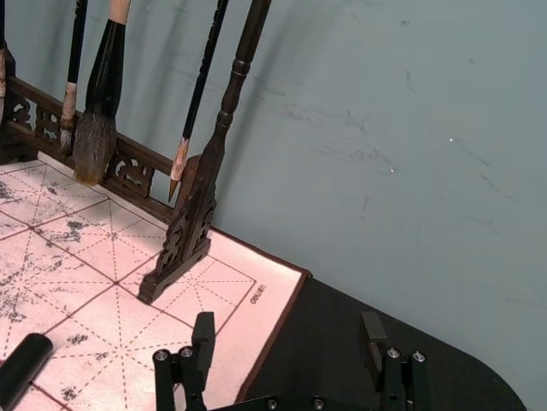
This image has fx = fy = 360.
Could you estimate how far point (511, 364) is from the camera?
Approximately 39.9 cm
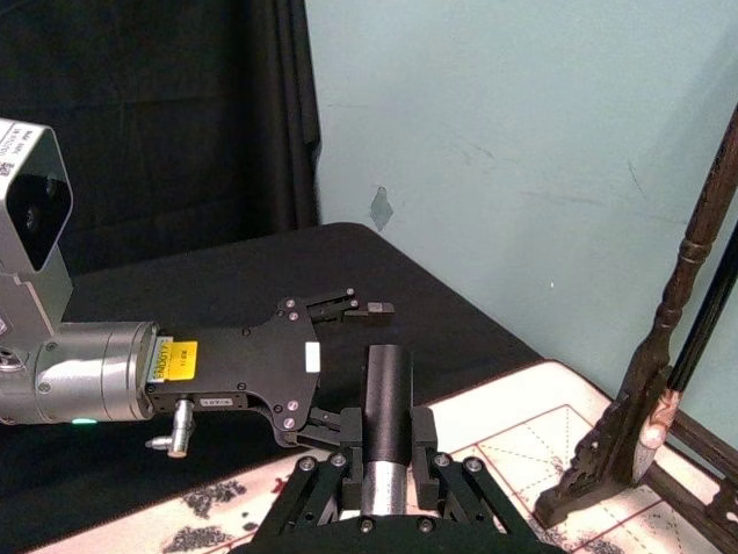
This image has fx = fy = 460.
Could you estimate how far point (164, 340) is from the camera?
Approximately 26.5 cm
